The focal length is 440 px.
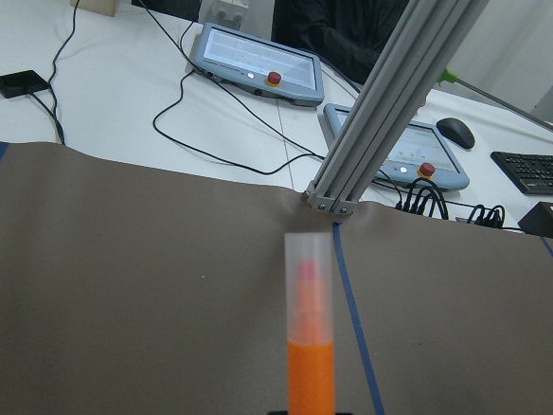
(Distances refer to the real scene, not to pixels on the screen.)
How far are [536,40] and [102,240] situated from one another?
238.4cm

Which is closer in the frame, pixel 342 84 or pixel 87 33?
pixel 87 33

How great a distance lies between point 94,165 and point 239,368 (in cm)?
28.7

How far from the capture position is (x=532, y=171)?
1.104 metres

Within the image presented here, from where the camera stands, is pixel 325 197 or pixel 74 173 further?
pixel 325 197

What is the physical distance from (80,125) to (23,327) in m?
0.430

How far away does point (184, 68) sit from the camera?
0.933 m

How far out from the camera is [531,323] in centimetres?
57.8

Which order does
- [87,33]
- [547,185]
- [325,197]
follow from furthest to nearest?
[547,185]
[87,33]
[325,197]

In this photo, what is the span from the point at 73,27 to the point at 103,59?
4.62 inches

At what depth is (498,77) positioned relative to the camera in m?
2.329

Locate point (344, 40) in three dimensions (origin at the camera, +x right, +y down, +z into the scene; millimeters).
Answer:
(181, -446, 1165)

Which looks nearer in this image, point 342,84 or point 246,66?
point 246,66

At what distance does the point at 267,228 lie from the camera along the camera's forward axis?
1.759 ft

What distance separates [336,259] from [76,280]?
0.956 feet

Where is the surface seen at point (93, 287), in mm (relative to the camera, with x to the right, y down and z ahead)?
(-170, 74, 411)

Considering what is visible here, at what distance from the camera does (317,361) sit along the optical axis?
0.462 ft

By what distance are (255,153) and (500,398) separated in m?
0.535

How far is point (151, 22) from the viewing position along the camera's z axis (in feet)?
3.361

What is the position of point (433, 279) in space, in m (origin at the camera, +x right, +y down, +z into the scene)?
(0.204, 0.094, 0.572)

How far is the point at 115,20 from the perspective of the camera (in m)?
0.979

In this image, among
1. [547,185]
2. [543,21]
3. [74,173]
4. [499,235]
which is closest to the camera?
[74,173]

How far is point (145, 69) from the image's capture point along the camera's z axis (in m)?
0.883
